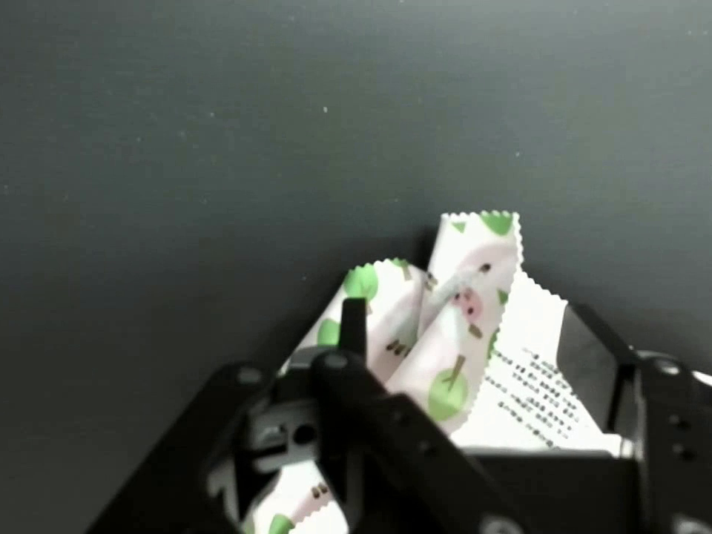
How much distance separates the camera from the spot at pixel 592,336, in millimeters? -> 141 millimetres
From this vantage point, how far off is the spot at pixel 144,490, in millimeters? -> 84 millimetres
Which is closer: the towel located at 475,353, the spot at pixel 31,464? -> The towel located at 475,353
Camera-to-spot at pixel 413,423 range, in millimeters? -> 93 millimetres
